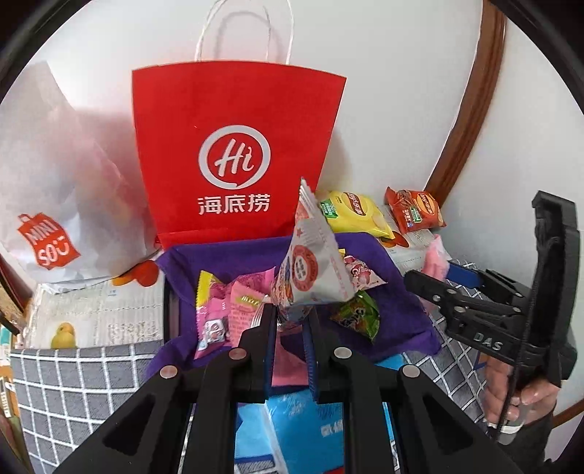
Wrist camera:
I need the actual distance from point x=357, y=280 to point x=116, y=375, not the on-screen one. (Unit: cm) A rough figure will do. approx. 35 cm
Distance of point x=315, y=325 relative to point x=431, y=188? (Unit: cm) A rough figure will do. approx. 66 cm
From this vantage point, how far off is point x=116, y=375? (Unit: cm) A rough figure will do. approx. 17 cm
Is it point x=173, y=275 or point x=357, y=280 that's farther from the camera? point x=357, y=280
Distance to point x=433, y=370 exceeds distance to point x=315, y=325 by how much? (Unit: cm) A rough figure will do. approx. 15 cm
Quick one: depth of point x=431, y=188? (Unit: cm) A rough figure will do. approx. 55 cm
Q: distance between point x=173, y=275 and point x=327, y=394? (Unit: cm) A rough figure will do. approx. 25 cm
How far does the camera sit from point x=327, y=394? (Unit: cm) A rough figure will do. approx. 6 cm
